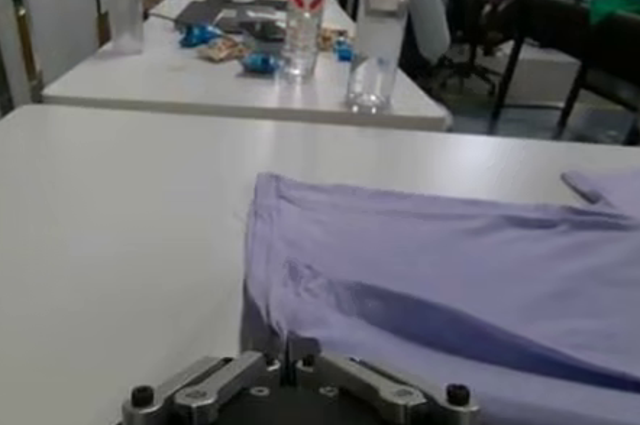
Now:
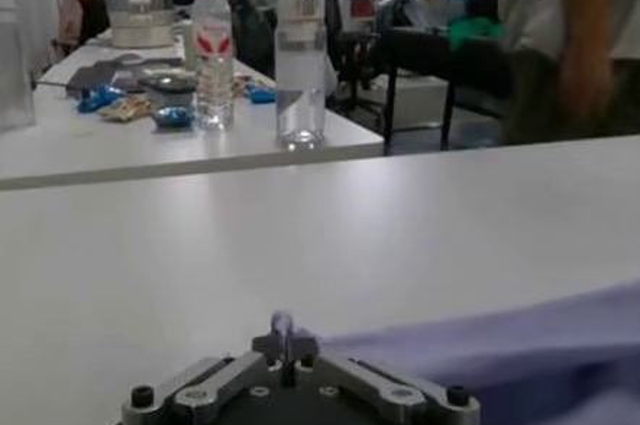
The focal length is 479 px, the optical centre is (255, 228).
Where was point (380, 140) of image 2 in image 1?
[443, 116]
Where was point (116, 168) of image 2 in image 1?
[198, 103]
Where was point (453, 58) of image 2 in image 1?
[591, 35]
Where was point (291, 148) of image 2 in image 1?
[355, 110]
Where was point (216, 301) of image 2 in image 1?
[241, 221]
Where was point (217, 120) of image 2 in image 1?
[298, 72]
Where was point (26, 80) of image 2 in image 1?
[140, 9]
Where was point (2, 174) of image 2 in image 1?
[107, 94]
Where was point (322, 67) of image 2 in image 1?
[399, 36]
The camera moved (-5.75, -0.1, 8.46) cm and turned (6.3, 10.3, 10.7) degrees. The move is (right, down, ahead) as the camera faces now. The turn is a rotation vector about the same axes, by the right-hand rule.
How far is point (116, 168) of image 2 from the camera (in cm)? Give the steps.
In image 1: (198, 103)
Lens distortion: small
Corrected for the turn = (198, 103) rotated by (-6.3, -10.3, -10.7) degrees = (92, 175)
Shift in x = 92 - 116 = -24 px
Pixels from centre = 92 - 255 = -163 px
Depth = (focal length * move right - pixels from centre * move ahead) / shift = (479 * (-5.75) - (-163) * 8.46) / (-24) = (-2754.25 - (-1378.98)) / (-24) = -1375.27 / (-24) = 57.3 cm
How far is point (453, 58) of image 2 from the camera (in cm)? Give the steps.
In image 1: (591, 35)
Lens distortion: small
Corrected for the turn = (591, 35) rotated by (-6.3, -10.3, -10.7) degrees = (436, 65)
Shift in x = 436 - 453 = -17 px
Pixels from centre = 436 - 255 = 181 px
Depth = (focal length * move right - pixels from centre * move ahead) / shift = (479 * (-5.75) - 181 * 8.46) / (-17) = (-2754.25 - 1531.26) / (-17) = -4285.51 / (-17) = 252.1 cm
